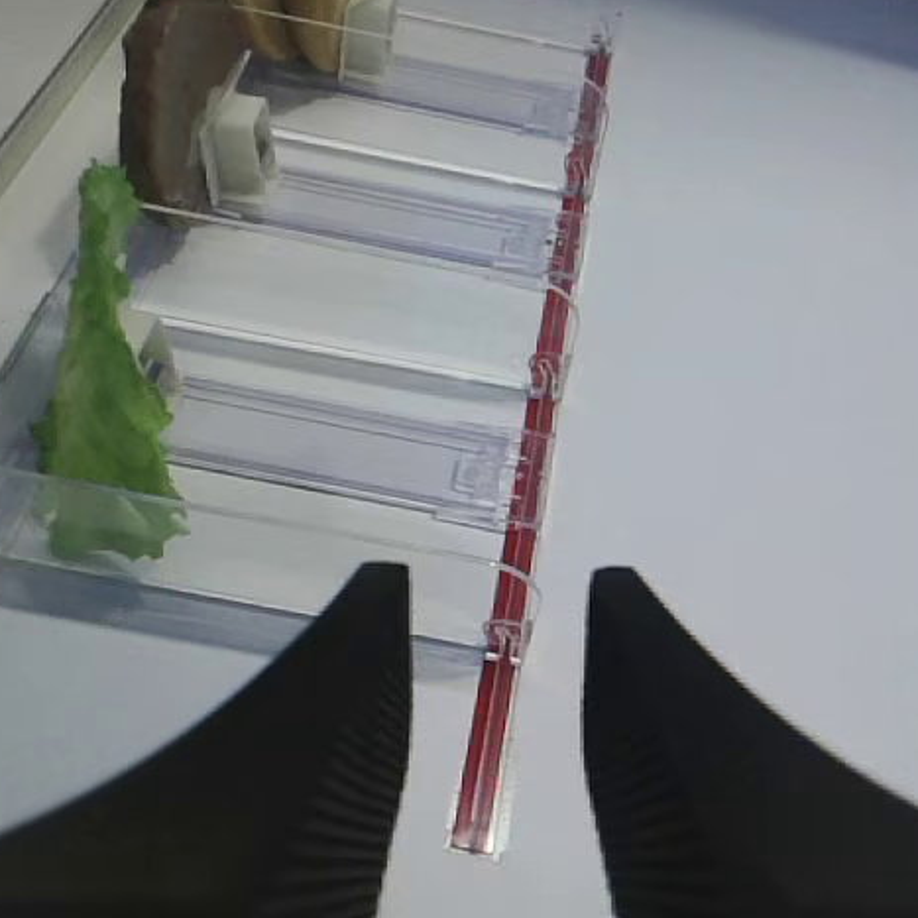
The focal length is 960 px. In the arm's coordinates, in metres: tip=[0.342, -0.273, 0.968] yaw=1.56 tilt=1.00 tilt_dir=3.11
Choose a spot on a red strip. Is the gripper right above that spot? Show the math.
Red strip: pixel (498, 681)
Spot straight below the gripper: (482, 878)
Gap right in the picture ≈ 0.004 m
Gap up in the picture ≈ 0.054 m
Picture right, in the arm's axes = (cos(yaw), sin(yaw)) = (cos(1.56), sin(1.56)) = (0.011, 1.000)
Picture up, in the arm's axes = (-sin(yaw), cos(yaw)) = (-1.000, 0.011)
Move = gap right · picture right + gap up · picture up = 0.004 · (0.011, 1.000) + 0.054 · (-1.000, 0.011) = (-0.054, 0.005) m
Target = tip + move = (0.342, -0.273) + (-0.054, 0.005) = (0.288, -0.268) m
Length of the move = √((-0.054)² + 0.005²) = 0.054 m
Lined up (within 0.02 m)? 0.054 ≥ 0.02, so no
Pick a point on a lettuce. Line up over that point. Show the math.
Lettuce: pixel (105, 421)
Spot straight below the gripper: (482, 878)
Gap right in the picture ≈ -0.103 m
Gap up in the picture ≈ 0.099 m
Picture right, in the arm's axes = (cos(yaw), sin(yaw)) = (cos(1.56), sin(1.56)) = (0.011, 1.000)
Picture up, in the arm's axes = (-sin(yaw), cos(yaw)) = (-1.000, 0.011)
Move = gap right · picture right + gap up · picture up = -0.103 · (0.011, 1.000) + 0.099 · (-1.000, 0.011) = (-0.100, -0.102) m
Target = tip + move = (0.342, -0.273) + (-0.100, -0.102) = (0.242, -0.375) m
Length of the move = √((-0.100)² + (-0.102)²) = 0.143 m
Lined up to begin with (within 0.02 m)? 0.143 ≥ 0.02, so no
